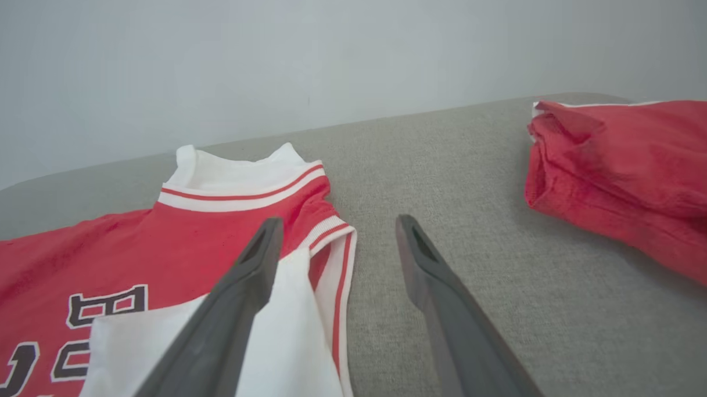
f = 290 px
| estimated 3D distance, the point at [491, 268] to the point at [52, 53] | 72.7 cm. |
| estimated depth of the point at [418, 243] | 9.0 cm. |
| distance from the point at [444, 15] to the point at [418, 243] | 43.4 cm. |
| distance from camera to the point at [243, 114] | 51.8 cm. |
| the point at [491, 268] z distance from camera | 16.5 cm. |
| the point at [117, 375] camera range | 13.7 cm. |
